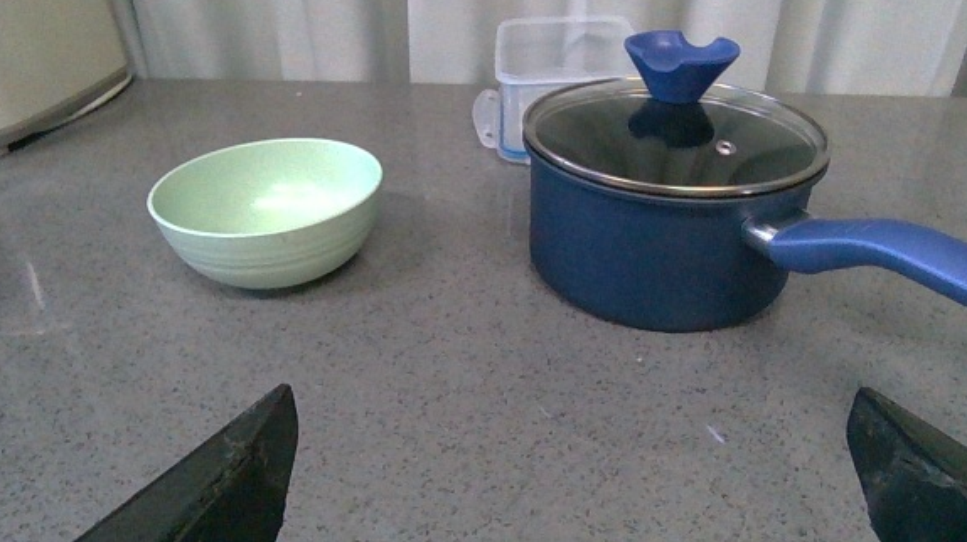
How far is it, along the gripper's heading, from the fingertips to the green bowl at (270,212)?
327 millimeters in the pointing direction.
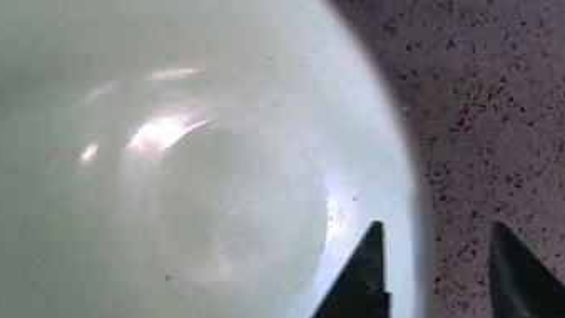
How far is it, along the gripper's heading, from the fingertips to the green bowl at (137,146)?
78 millimeters in the pointing direction.
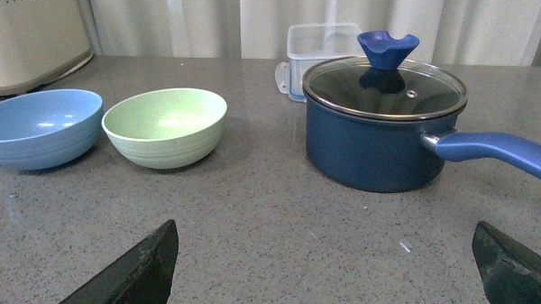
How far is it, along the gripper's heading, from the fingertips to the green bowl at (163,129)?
324 millimeters in the pointing direction.
